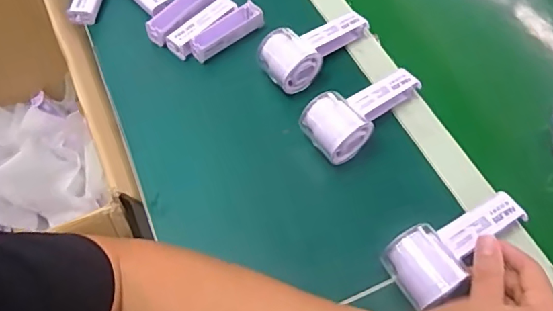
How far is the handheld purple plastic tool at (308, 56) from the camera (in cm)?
62.8
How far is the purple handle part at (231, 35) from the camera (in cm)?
64.5
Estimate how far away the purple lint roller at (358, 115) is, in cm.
56.4
